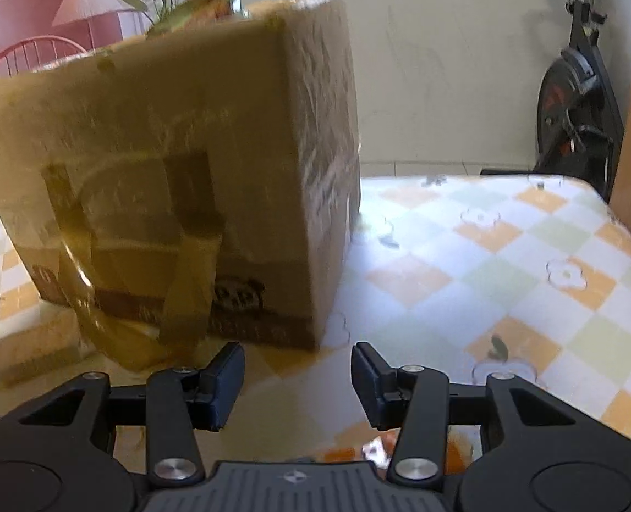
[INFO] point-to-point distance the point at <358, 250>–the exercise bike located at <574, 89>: 112.3 centimetres
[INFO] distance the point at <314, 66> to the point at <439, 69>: 147.4 centimetres
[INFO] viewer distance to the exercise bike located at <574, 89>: 101.6 centimetres
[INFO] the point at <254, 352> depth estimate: 28.8 centimetres
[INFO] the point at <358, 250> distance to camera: 37.6 centimetres
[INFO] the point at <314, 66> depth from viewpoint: 20.8 centimetres
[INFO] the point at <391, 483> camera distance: 5.6 centimetres
